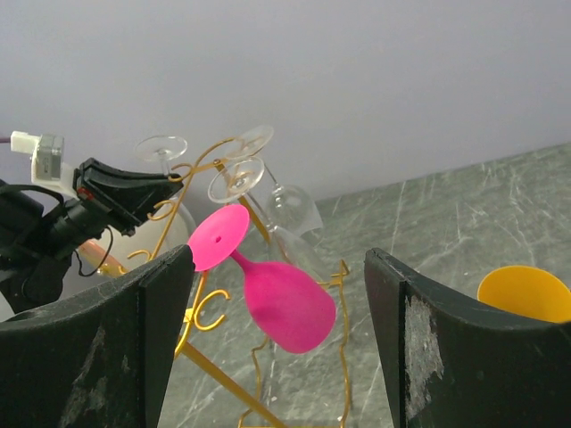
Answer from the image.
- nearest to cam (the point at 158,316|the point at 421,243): The point at 158,316.
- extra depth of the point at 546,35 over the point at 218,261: 0.260 m.
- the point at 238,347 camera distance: 0.639 m.
